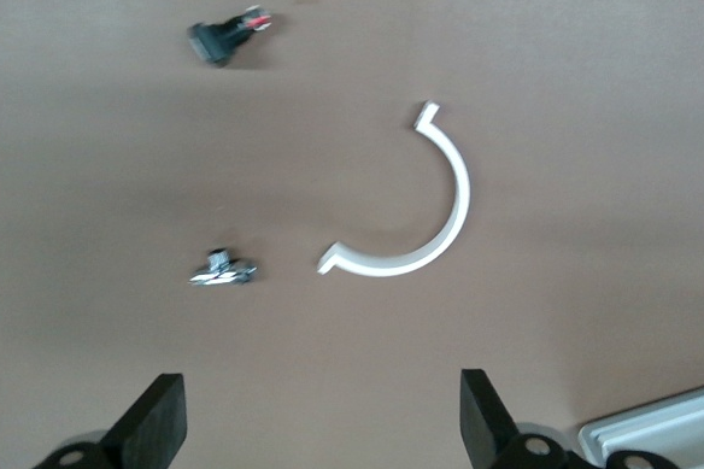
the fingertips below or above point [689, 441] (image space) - above
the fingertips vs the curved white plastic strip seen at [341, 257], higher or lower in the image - lower
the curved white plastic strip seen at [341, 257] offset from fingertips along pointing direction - 0.297 meters
